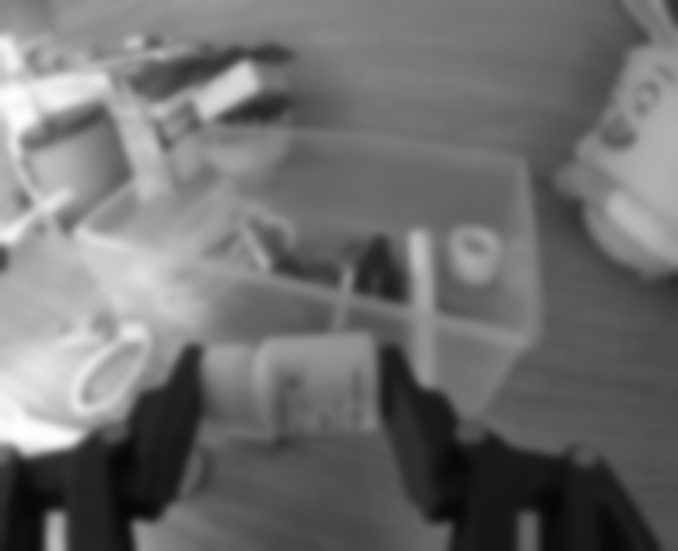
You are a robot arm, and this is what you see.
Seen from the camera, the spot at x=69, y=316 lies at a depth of 0.258 meters.
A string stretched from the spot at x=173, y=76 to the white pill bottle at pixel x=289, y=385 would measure 0.344 meters.
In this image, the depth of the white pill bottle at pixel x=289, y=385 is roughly 0.098 meters.
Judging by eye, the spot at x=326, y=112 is 0.393 meters from the camera.
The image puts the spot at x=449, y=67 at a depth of 0.327 meters.
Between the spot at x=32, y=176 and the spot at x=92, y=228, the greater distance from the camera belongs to the spot at x=32, y=176.
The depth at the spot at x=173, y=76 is 0.324 meters.
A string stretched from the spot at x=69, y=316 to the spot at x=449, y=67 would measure 0.393 meters.
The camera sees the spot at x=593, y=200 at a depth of 0.225 meters.
